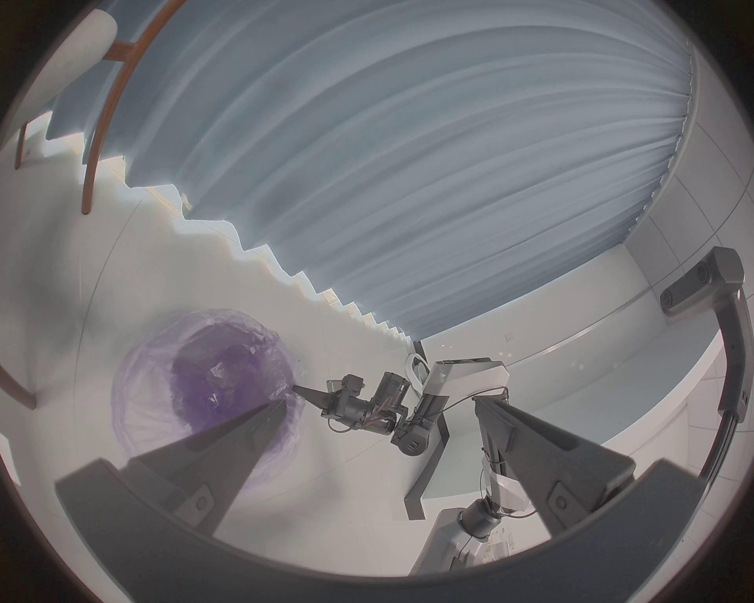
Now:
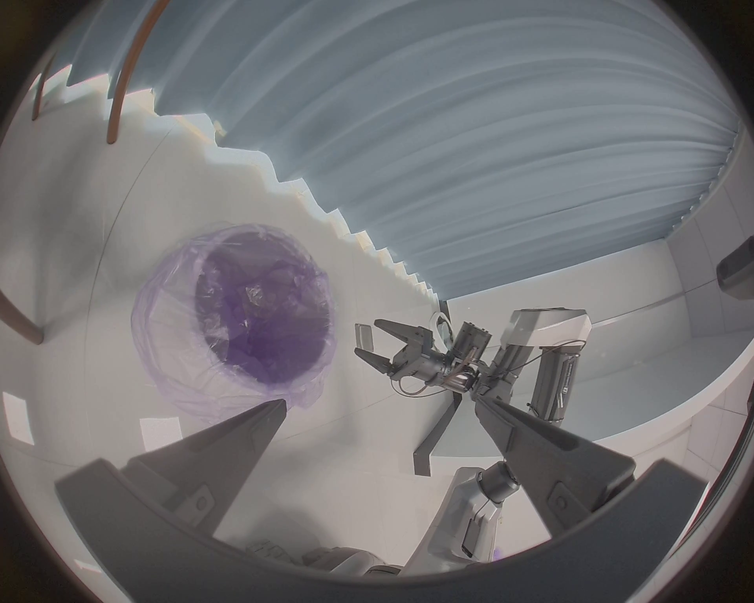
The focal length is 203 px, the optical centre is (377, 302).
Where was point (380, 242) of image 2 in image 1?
[347, 298]
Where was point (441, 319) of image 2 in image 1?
[416, 360]
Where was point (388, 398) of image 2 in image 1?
[368, 450]
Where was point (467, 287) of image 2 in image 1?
[437, 326]
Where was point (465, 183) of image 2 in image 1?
[417, 237]
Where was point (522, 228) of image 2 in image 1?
[479, 267]
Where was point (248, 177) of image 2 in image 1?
[214, 248]
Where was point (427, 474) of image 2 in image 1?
[421, 517]
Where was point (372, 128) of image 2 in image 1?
[326, 198]
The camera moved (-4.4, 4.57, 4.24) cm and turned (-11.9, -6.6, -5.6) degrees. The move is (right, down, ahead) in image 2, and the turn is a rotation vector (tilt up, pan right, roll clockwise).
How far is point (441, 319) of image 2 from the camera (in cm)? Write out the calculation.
In image 1: (416, 360)
Lens distortion: small
With the camera's turn undone = (416, 360) rotated by (11.9, 6.6, 5.6) degrees = (435, 322)
Shift in x = 435 - 441 = -6 px, too small to triangulate
Estimated depth ≈ 177.0 cm
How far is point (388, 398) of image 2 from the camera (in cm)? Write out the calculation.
In image 1: (368, 450)
Lens distortion: too large to triangulate
Estimated depth ≈ 86.6 cm
